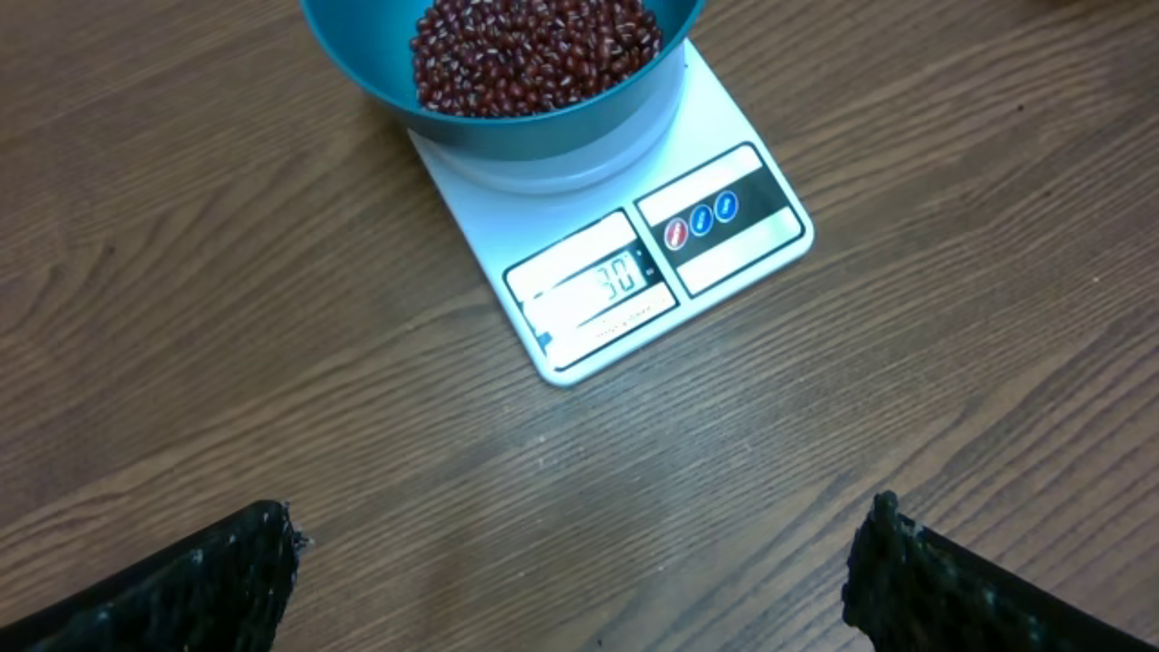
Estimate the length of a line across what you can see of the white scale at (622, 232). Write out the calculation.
Actual size ≈ 15.1 cm
Edges: (482, 265), (747, 120)
Apparent size = √((747 − 482)² + (265 − 120)²) = 302 px
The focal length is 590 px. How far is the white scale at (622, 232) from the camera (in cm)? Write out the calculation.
Distance from the camera = focal length × actual size / apparent size = 590 × 15.1 / 302 = 29.5 cm
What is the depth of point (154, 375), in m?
0.298
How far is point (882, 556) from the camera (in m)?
0.087
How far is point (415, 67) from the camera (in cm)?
28.3
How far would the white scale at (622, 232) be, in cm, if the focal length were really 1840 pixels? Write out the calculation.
Distance from the camera = focal length × actual size / apparent size = 1840 × 15.1 / 302 = 92.0 cm
